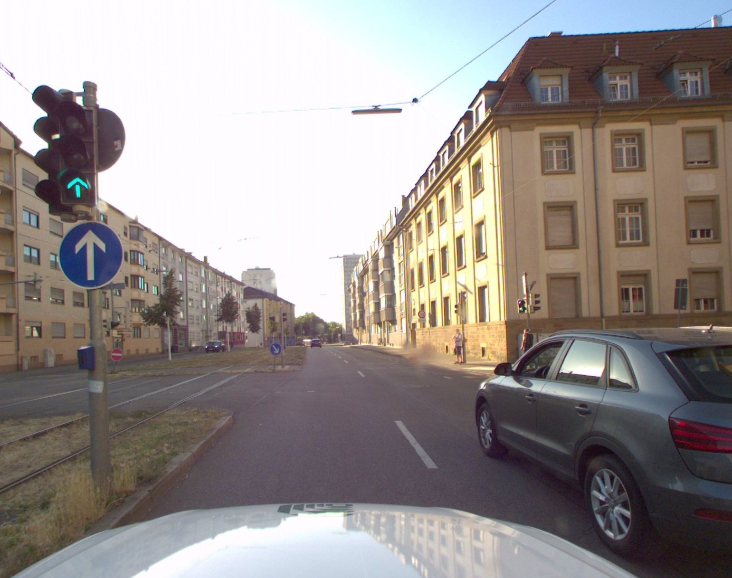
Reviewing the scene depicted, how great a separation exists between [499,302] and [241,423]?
18.0 metres

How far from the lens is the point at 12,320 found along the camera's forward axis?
95.1 feet

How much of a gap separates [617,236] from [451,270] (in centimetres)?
948

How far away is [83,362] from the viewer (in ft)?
125

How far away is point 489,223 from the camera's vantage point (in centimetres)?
2455

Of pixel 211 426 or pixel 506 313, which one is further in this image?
pixel 506 313

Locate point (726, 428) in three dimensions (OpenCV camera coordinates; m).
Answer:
(1.92, 0.76, 2.71)

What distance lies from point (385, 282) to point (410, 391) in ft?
129

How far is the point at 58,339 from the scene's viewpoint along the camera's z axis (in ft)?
112

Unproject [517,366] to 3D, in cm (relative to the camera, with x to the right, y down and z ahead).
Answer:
(164, 87, 532)

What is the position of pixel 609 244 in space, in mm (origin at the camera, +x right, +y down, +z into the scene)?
(11149, -1962, 23464)

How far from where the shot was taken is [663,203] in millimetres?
23926

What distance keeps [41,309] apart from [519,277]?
33402 mm

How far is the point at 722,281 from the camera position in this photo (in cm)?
2392

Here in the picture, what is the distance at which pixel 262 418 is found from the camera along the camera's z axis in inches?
324

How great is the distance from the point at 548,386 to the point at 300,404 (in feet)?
21.4

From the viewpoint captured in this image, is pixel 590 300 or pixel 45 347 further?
pixel 45 347

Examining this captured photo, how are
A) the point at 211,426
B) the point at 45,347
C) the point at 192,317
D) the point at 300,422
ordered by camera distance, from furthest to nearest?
1. the point at 192,317
2. the point at 45,347
3. the point at 300,422
4. the point at 211,426

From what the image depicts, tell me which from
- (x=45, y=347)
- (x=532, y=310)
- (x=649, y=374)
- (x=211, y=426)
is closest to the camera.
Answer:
(x=649, y=374)

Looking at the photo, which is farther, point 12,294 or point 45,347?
point 45,347

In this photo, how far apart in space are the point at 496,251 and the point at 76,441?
20.6 meters

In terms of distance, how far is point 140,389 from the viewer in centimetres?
1308

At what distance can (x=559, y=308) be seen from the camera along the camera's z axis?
23221mm
